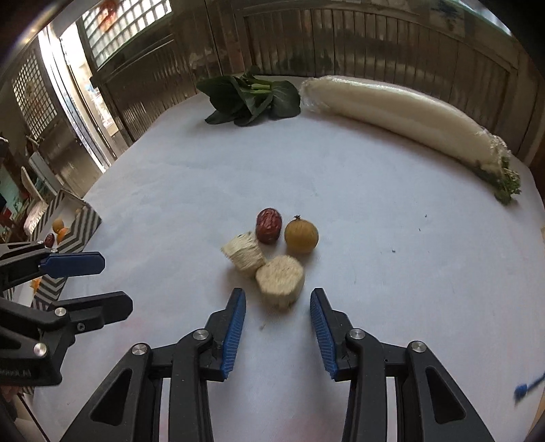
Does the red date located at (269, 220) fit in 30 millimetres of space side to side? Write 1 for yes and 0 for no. 1
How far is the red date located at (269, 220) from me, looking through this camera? 150 millimetres
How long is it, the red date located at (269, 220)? 27 millimetres
